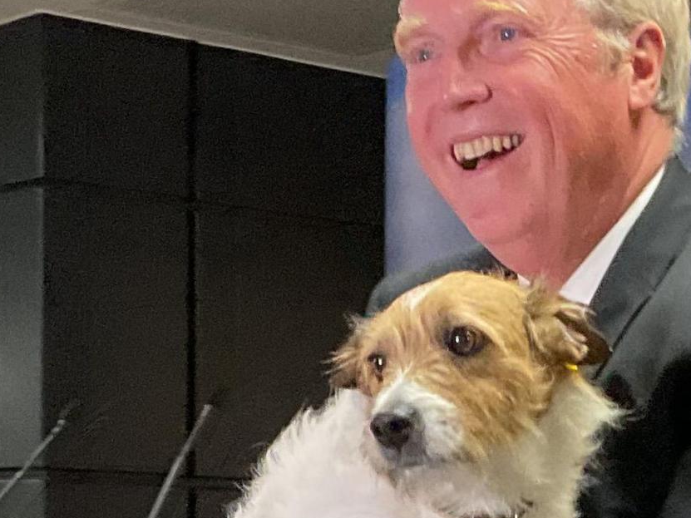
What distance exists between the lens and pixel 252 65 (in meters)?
4.75

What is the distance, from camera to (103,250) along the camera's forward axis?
14.6 feet

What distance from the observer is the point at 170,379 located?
4.53 m

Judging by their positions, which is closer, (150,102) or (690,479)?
(690,479)

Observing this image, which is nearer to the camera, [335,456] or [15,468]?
[335,456]

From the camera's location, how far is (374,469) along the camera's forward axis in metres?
1.14

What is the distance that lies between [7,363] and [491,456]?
3460 mm

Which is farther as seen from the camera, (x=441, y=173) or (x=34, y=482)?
(x=34, y=482)

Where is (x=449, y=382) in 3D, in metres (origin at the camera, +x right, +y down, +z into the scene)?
(0.07, 0.08, 1.11)

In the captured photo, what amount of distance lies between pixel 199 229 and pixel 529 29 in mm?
3469

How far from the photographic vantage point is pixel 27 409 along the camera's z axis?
4.36m

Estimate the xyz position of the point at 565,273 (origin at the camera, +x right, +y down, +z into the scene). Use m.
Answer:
(0.17, 0.01, 1.30)

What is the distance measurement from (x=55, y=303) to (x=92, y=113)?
512 millimetres

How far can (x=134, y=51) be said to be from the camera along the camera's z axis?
14.9 feet

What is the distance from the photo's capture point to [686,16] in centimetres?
131

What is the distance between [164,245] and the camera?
15.0 feet

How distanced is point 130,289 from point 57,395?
0.35 metres

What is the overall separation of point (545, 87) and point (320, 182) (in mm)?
3645

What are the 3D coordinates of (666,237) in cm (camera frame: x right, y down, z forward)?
(24, -2, 125)

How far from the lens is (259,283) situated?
186 inches

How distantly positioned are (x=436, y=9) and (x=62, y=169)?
10.7 feet
